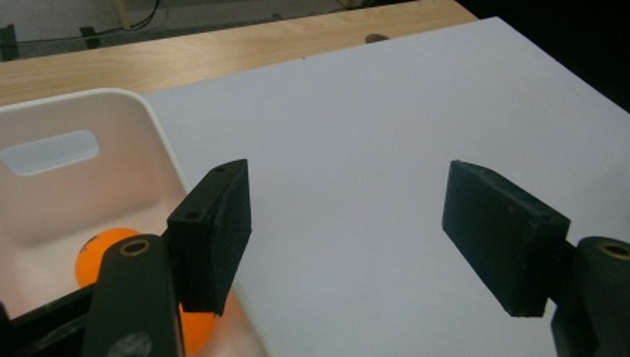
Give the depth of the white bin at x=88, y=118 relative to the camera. 168mm
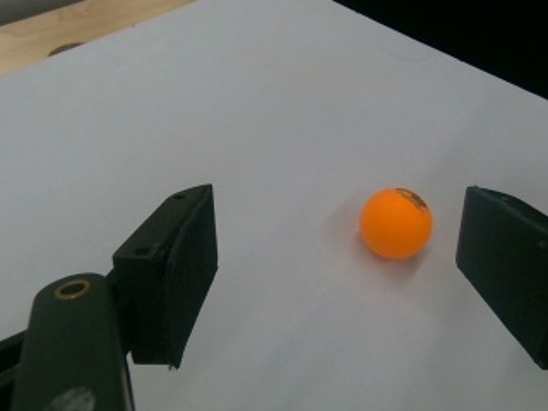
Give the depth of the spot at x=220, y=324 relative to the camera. 187mm
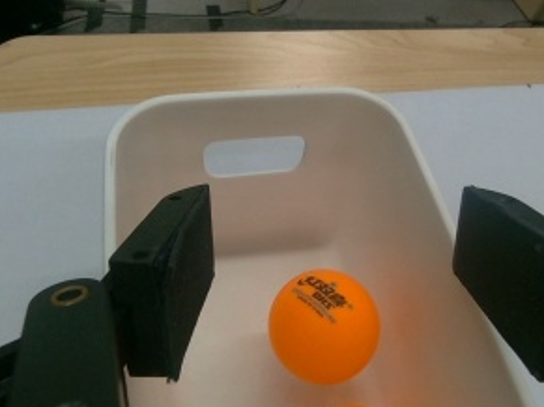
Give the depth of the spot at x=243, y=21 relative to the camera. 1473mm
